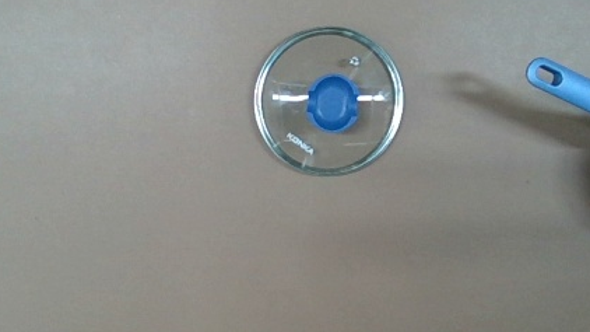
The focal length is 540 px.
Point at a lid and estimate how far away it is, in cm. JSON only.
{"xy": [329, 86], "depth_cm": 58.4}
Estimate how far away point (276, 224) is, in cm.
66.0
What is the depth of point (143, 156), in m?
0.646
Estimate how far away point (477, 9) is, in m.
0.628
